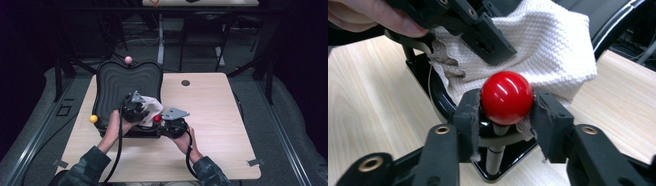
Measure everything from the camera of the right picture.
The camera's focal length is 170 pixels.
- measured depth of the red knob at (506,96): 3 in
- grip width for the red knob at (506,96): 1 in
